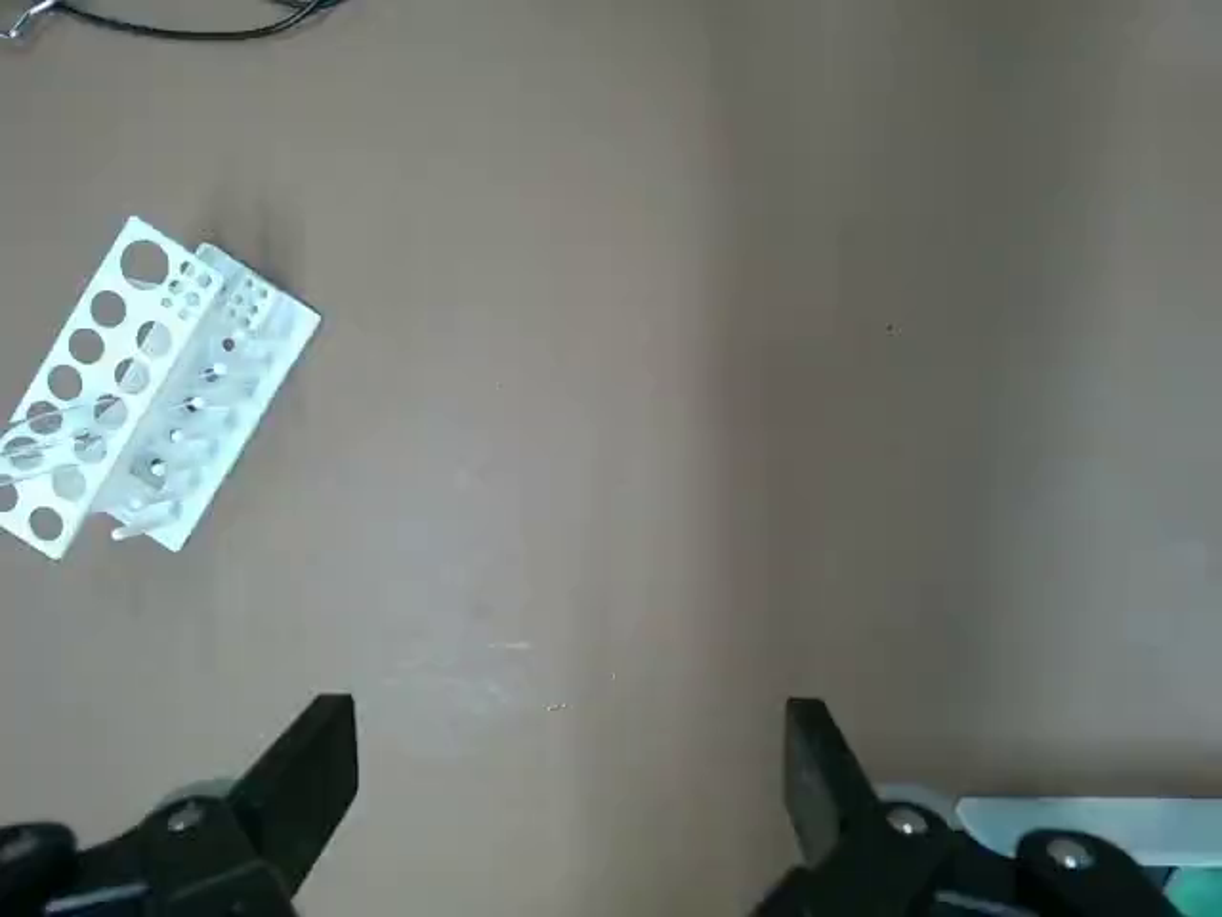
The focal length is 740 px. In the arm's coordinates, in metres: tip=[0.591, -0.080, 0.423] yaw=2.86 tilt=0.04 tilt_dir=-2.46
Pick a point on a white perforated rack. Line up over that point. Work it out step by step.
White perforated rack: pixel (167, 363)
Going straight down, the gripper lands at: (600, 483)
Offset right in the image ≈ -0.273 m
Offset up in the image ≈ 0.089 m
Image right, in the arm's axes = (cos(yaw), sin(yaw)) = (cos(2.86), sin(2.86)) = (-0.961, 0.278)
Image up, in the arm's axes = (-sin(yaw), cos(yaw)) = (-0.278, -0.961)
Move = offset right × image right + offset up × image up = -0.273 × (-0.961, 0.278) + 0.089 × (-0.278, -0.961) = (0.238, -0.161) m
New position = tip + move = (0.591, -0.080) + (0.238, -0.161) = (0.829, -0.241) m
Length of the move = √(0.238² + (-0.161)²) = 0.287 m
Lined up to begin with (within 0.02 m)? 0.287 ≥ 0.02, so no
